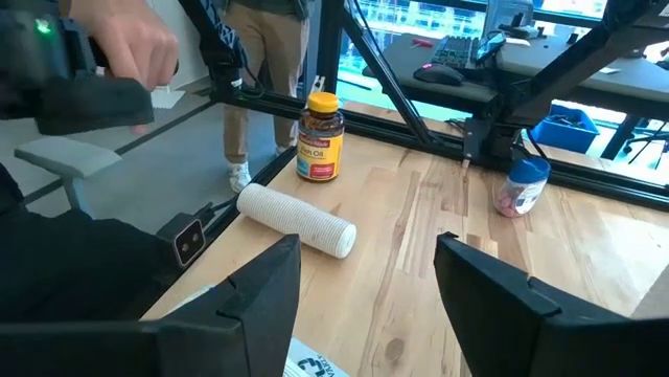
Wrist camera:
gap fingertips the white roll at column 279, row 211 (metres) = 0.341
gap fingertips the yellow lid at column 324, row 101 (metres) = 0.430
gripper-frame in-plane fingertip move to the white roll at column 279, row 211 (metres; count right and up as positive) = [-0.090, -0.125]
